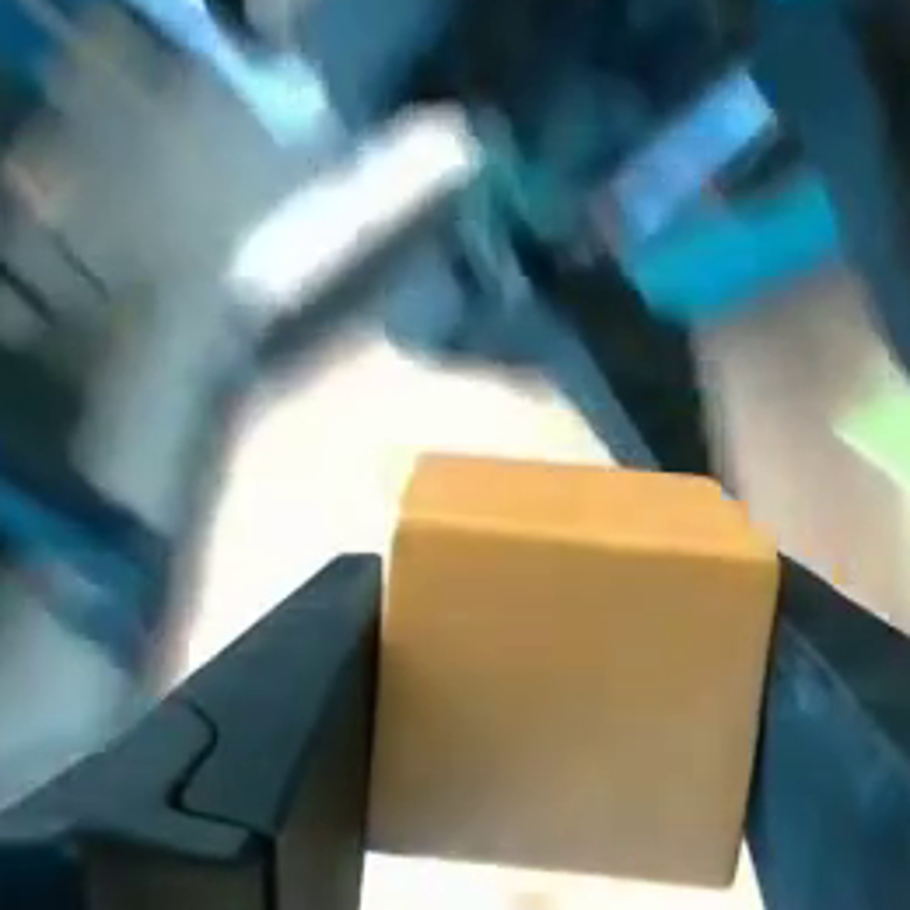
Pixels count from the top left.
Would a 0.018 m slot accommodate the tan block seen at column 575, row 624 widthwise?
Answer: No.
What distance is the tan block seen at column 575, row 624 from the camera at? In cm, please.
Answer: 8.7
